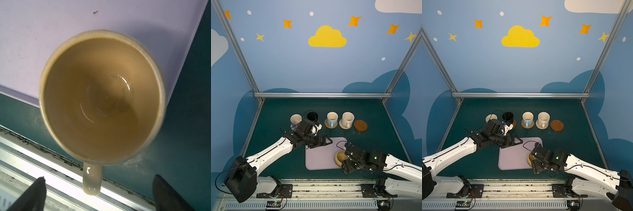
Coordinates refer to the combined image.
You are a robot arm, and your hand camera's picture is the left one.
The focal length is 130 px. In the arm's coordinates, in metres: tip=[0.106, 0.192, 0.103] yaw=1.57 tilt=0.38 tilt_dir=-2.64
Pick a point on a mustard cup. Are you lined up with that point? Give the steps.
Mustard cup: pixel (102, 97)
Going straight down, the gripper lands at: (98, 170)
Error right in the image ≈ -0.004 m
Error up in the image ≈ 0.053 m
Image right, in the arm's axes = (cos(yaw), sin(yaw)) = (cos(1.57), sin(1.57)) = (0.001, 1.000)
Image up, in the arm's axes = (-sin(yaw), cos(yaw)) = (-1.000, 0.001)
Move = error right × image right + error up × image up = -0.004 × (0.001, 1.000) + 0.053 × (-1.000, 0.001) = (-0.053, -0.004) m
Target = tip + move = (0.106, 0.192) + (-0.053, -0.004) = (0.053, 0.188) m
Length of the move = √((-0.053)² + (-0.004)²) = 0.053 m
Lined up (within 0.02 m)? 0.053 ≥ 0.02, so no
